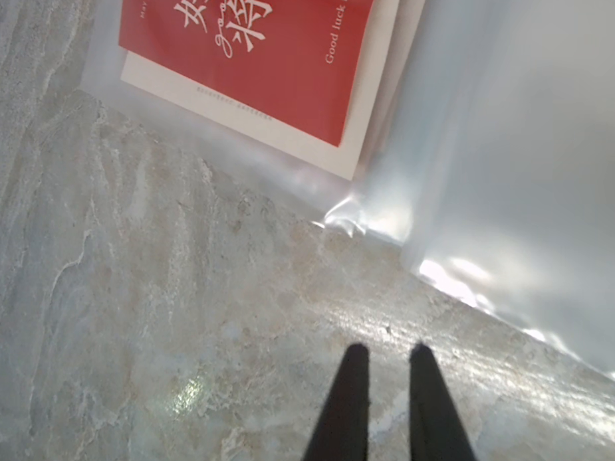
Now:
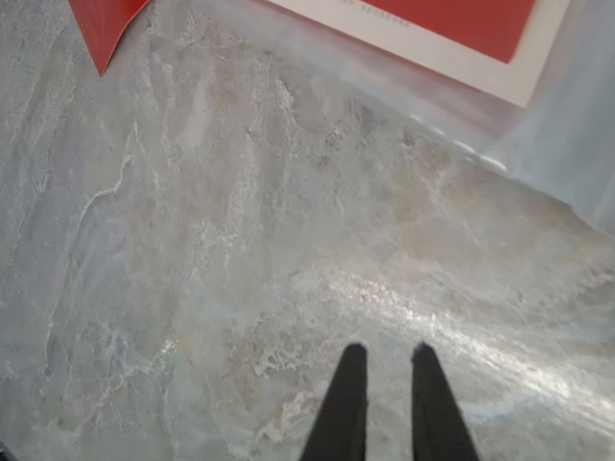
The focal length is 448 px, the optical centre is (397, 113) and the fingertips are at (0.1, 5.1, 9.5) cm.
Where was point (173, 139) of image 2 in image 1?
[123, 213]
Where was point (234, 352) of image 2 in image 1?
[180, 398]
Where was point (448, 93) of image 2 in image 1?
[307, 169]
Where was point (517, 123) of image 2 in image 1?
[351, 192]
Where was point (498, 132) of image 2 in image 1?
[340, 200]
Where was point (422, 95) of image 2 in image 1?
[291, 172]
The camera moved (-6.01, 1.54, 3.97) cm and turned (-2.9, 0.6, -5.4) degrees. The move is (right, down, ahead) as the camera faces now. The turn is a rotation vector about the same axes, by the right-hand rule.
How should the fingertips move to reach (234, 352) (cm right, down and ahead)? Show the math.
Match in image 1: (180, 398)
Lens distortion: small
Corrected for the turn = (180, 398) rotated by (2.9, -0.6, 5.4) degrees = (156, 347)
Parallax in x = 156 - 234 = -78 px
Pixels from centre = 156 - 397 = -241 px
Depth = (focal length * move right - pixels from centre * move ahead) / parallax = (448 * (-6.01) - (-241) * 3.97) / (-78) = (-2692.48 - (-956.77)) / (-78) = -1735.71 / (-78) = 22.3 cm
Right of the camera: about -8.0 cm
Down from the camera: about 11.0 cm
Offset = (right, down, depth) - fingertips = (-8.0, 11.0, 22.3) - (0.1, 5.1, 9.5) = (-8.1, 5.9, 12.8) cm
Between the fingers? no
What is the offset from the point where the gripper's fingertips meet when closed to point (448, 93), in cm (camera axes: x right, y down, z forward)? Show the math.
Match in image 1: (307, 169)
Lens distortion: small
Corrected for the turn = (307, 169) rotated by (2.9, -0.6, 5.4) degrees = (299, 137)
Parallax in x = 299 - 448 = -149 px
Pixels from centre = 299 - 397 = -98 px
Depth = (focal length * move right - pixels from centre * move ahead) / parallax = (448 * (-6.01) - (-98) * 3.97) / (-149) = (-2692.48 - (-389.06)) / (-149) = -2303.42 / (-149) = 15.5 cm
Right of the camera = (x - centre x) * depth / focal length = (448 - 397) * 15.5 / 448 = 1.8 cm
Down from the camera = (y - centre y) * depth / focal length = (93 - 113) * 15.5 / 448 = -0.7 cm
Offset = (right, down, depth) - fingertips = (1.8, -0.7, 15.5) - (0.1, 5.1, 9.5) = (1.7, -5.8, 6.0) cm
Between the fingers? no
